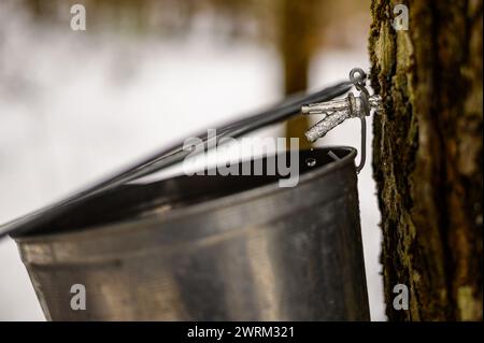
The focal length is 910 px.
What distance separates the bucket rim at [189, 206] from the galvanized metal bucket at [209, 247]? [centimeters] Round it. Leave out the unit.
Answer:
4
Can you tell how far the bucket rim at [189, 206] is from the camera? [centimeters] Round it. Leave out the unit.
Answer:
69
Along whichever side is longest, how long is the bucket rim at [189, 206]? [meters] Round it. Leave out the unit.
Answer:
0.26
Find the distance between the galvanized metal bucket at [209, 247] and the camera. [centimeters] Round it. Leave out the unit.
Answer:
70
